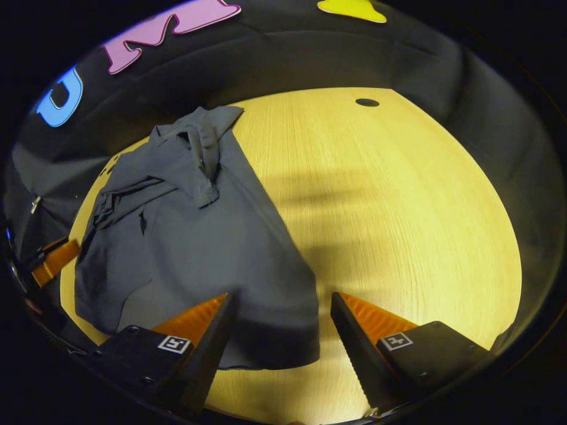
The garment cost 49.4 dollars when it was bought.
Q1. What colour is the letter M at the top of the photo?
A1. Pink

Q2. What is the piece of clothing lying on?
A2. On the wooden table

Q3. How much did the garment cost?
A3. The garment cost 49.4 dollars.

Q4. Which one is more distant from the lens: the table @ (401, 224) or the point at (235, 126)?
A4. The point at (235, 126)

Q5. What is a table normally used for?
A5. It gives people a flat surface to put things on or work at.

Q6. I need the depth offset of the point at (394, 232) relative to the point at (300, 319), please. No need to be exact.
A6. 30 millimeters

